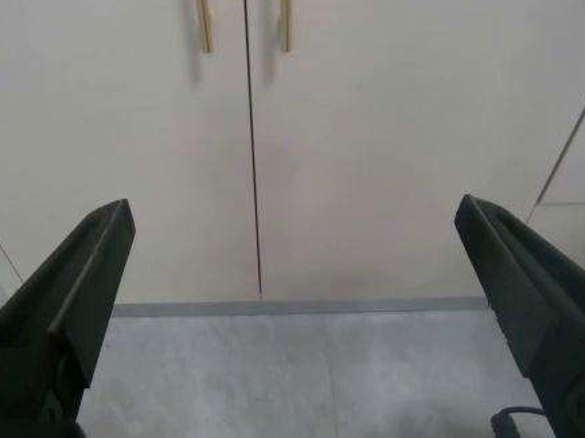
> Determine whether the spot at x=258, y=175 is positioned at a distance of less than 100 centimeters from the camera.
Yes
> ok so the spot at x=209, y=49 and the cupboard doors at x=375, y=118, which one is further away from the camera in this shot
The cupboard doors at x=375, y=118
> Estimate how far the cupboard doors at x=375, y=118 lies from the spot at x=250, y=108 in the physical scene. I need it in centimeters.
15.6 centimeters
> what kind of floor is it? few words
Grey, tile- or concrete-look floor
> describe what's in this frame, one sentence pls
Two dark gripper fingers frame the view from either side, facing plain off-white panels with two gold-coloured handles at the top and a grey floor below.
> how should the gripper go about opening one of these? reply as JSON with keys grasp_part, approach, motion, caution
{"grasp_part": "one of the vertical bar handles", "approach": "straight on, with a finger on each side of the bar", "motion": "pull gently outward and follow the swing if it's hinged", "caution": "don't scrape the panel or catch the neighbouring handle"}
